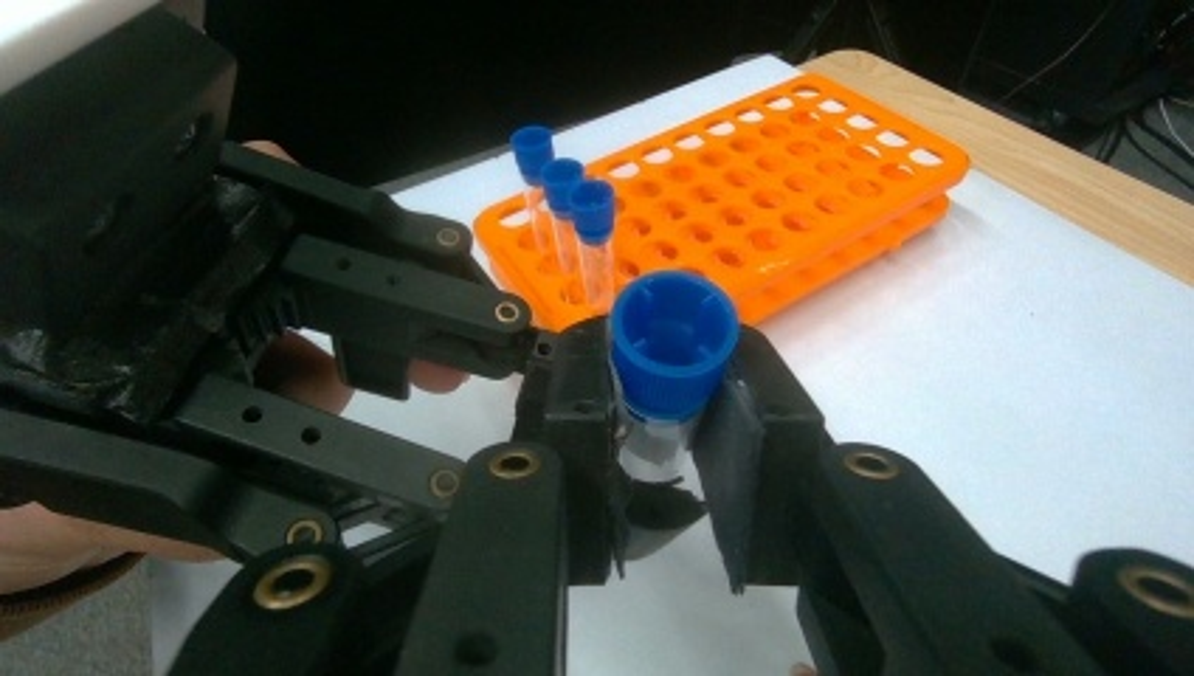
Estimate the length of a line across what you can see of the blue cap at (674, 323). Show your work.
Actual size ≈ 2.1 cm
Opposite edges: (674, 271), (674, 418)
Size in pixels = 418 − 271 = 147 px
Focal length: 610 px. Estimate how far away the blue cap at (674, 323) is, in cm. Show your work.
Depth = focal length × actual size / size in pixels = 610 × 2.1 / 147 = 8.7 cm
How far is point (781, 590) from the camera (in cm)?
23.4
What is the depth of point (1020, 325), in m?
0.304
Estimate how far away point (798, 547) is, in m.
0.077
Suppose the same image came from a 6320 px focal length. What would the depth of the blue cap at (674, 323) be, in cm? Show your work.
Depth = focal length × actual size / size in pixels = 6320 × 2.1 / 147 = 90.3 cm
